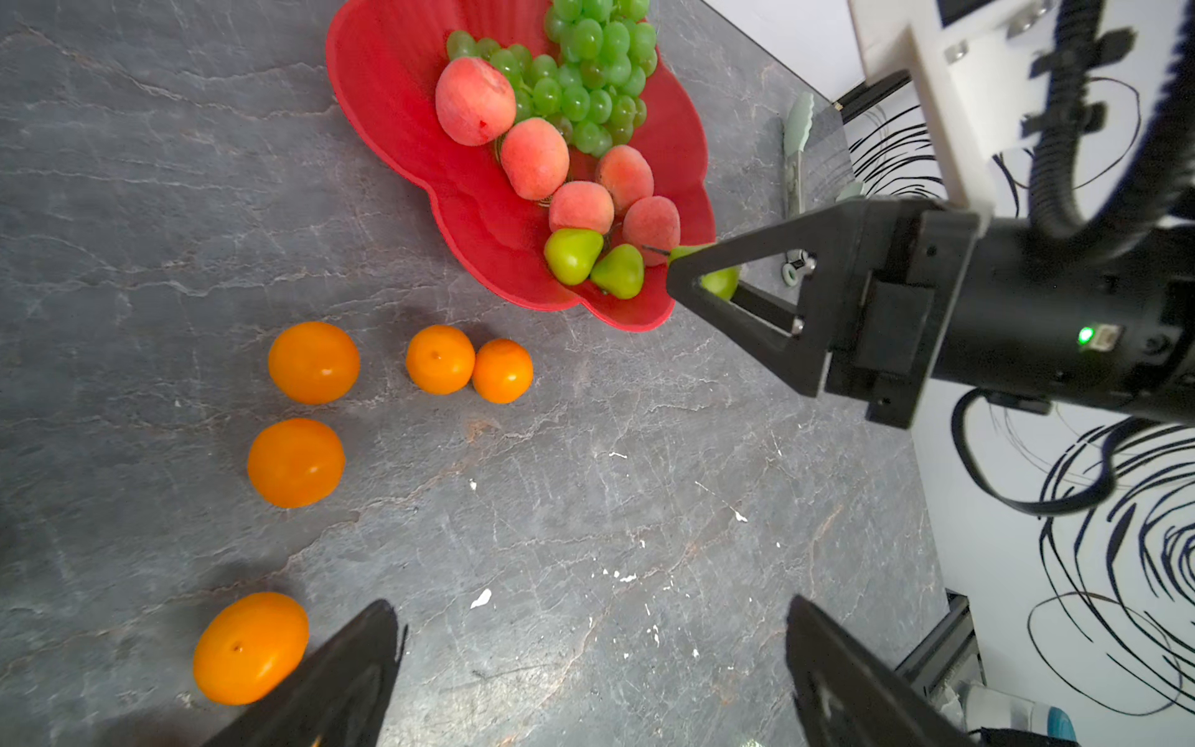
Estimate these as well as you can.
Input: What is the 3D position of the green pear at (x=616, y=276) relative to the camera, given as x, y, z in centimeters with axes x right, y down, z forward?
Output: (1.4, -5.7, 25.1)
